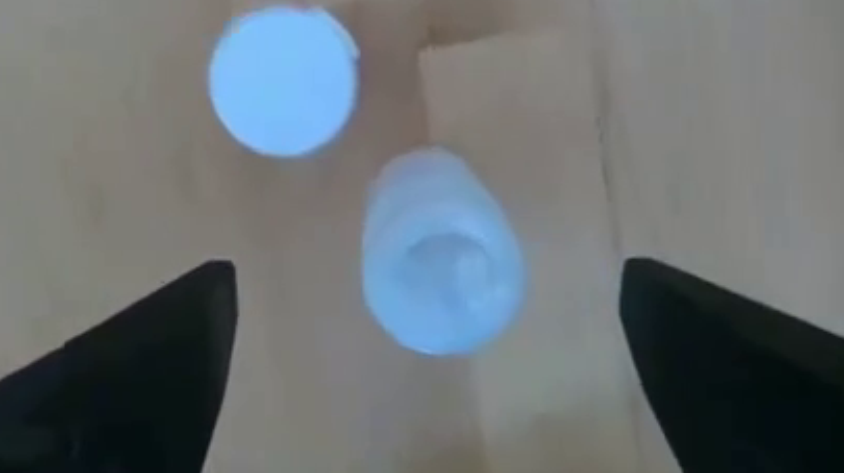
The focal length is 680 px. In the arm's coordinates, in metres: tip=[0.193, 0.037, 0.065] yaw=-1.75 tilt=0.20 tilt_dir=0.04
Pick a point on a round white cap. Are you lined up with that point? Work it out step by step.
Round white cap: at (284, 78)
Going straight down, the gripper lands at: (423, 269)
Error right in the picture ≈ -0.025 m
Error up in the picture ≈ 0.035 m
Picture right, in the arm's axes = (cos(yaw), sin(yaw)) = (cos(-1.75), sin(-1.75)) = (-0.178, -0.984)
Picture up, in the arm's axes = (-sin(yaw), cos(yaw)) = (0.984, -0.178)
Move = error right · picture right + error up · picture up = -0.025 · (-0.178, -0.984) + 0.035 · (0.984, -0.178) = (0.039, 0.018) m
Target = tip + move = (0.193, 0.037) + (0.039, 0.018) = (0.232, 0.055) m
Length of the move = √(0.039² + 0.018²) = 0.043 m
Lined up (within 0.02 m)? 0.043 ≥ 0.02, so no
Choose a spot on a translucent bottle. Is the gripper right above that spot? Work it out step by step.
Translucent bottle: at (440, 253)
Going straight down, the gripper lands at: (423, 269)
Error right in the picture ≈ 0.004 m
Error up in the picture ≈ 0.003 m
Picture right, in the arm's axes = (cos(yaw), sin(yaw)) = (cos(-1.75), sin(-1.75)) = (-0.178, -0.984)
Picture up, in the arm's axes = (-sin(yaw), cos(yaw)) = (0.984, -0.178)
Move = error right · picture right + error up · picture up = 0.004 · (-0.178, -0.984) + 0.003 · (0.984, -0.178) = (0.002, -0.004) m
Target = tip + move = (0.193, 0.037) + (0.002, -0.004) = (0.195, 0.033) m
Length of the move = √(0.002² + (-0.004)²) = 0.004 m
Lined up (within 0.02 m)? 0.004 < 0.02, so yes
